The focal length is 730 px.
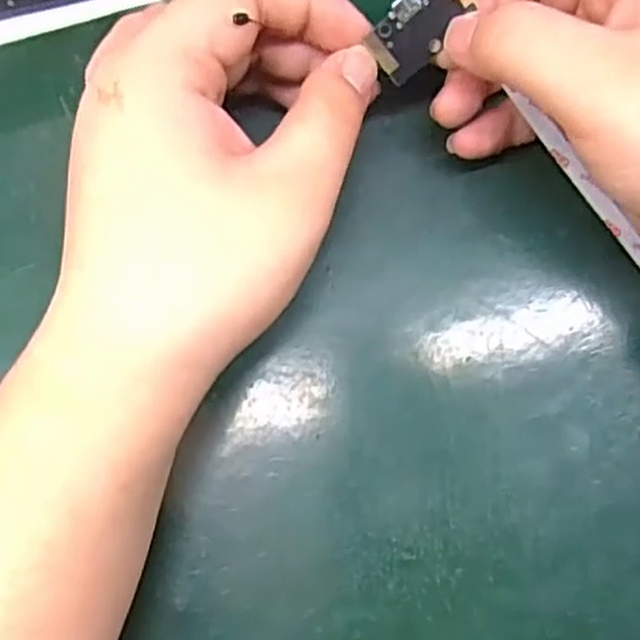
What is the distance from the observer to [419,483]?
0.276 m

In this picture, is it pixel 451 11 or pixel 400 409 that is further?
pixel 400 409

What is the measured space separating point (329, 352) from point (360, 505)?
60mm

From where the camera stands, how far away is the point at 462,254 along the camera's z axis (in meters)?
0.287

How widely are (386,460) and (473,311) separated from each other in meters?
0.067

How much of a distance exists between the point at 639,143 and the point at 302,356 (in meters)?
0.140

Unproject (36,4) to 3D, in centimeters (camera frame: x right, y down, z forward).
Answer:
(-11.7, -13.1, 31.4)

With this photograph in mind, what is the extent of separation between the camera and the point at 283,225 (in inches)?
8.51

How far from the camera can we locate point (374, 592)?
271 millimetres

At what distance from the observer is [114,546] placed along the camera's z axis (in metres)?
0.228

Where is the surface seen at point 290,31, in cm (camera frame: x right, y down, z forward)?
(-0.9, -9.4, 24.3)

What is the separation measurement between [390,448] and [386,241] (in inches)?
3.16

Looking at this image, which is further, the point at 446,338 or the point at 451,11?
the point at 446,338

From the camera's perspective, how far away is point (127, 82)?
0.218 m

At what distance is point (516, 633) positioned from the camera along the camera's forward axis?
0.870 ft

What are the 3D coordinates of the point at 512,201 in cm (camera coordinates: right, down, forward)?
(7.6, -4.7, 28.8)

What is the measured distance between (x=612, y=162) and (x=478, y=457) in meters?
0.119

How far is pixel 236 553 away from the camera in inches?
10.89

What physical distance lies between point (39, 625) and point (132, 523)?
3.8 centimetres

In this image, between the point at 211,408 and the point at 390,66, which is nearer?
the point at 390,66

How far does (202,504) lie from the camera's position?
0.915ft
